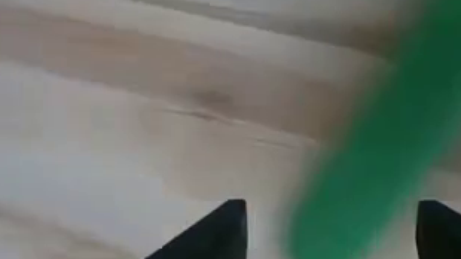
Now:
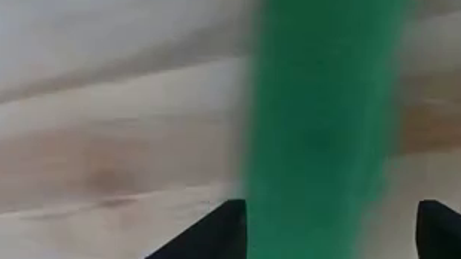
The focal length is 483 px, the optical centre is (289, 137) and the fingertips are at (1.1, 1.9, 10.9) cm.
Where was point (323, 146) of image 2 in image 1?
[406, 143]
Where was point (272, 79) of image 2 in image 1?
[394, 83]
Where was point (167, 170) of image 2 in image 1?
[263, 109]
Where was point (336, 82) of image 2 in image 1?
[435, 103]
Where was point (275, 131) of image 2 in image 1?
[381, 119]
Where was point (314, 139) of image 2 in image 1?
[402, 135]
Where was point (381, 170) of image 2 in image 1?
[424, 175]
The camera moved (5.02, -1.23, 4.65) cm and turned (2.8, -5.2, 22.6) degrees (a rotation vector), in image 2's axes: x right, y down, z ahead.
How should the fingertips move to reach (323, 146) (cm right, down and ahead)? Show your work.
In image 1: (406, 143)
Lens distortion: small
Corrected for the turn = (406, 143) rotated by (-2.8, 5.2, -22.6) degrees = (450, 111)
Disparity in x = 450 - 323 = 127 px
Pixels from centre = 450 - 289 = 161 px
Depth = (focal length * move right - pixels from centre * move ahead) / disparity = (483 * 5.02 - 161 * 4.65) / 127 = (2424.66 - 748.65) / 127 = 1676.01 / 127 = 13.2 cm
Right of the camera = (x - centre x) * depth / focal length = (323 - 289) * 13.2 / 483 = 0.9 cm
Down from the camera = (y - centre y) * depth / focal length = (146 - 137) * 13.2 / 483 = 0.2 cm
From the fingertips = (right, down, depth) - fingertips = (0.9, 0.2, 13.2) - (1.1, 1.9, 10.9) = (-0.2, -1.7, 2.3) cm
Between the fingers? no
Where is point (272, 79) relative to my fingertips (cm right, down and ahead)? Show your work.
In image 1: (394, 83)
Lens distortion: small
Corrected for the turn = (394, 83) rotated by (-2.8, 5.2, -22.6) degrees = (414, 60)
Disparity in x = 414 - 272 = 142 px
Pixels from centre = 414 - 289 = 125 px
Depth = (focal length * move right - pixels from centre * move ahead) / disparity = (483 * 5.02 - 125 * 4.65) / 142 = (2424.66 - 581.25) / 142 = 1843.41 / 142 = 13.0 cm
Right of the camera = (x - centre x) * depth / focal length = (272 - 289) * 13.0 / 483 = -0.5 cm
Down from the camera = (y - centre y) * depth / focal length = (79 - 137) * 13.0 / 483 = -1.6 cm
From the fingertips = (right, down, depth) - fingertips = (-0.5, -1.6, 13.0) - (1.1, 1.9, 10.9) = (-1.6, -3.5, 2.1) cm
Between the fingers? no
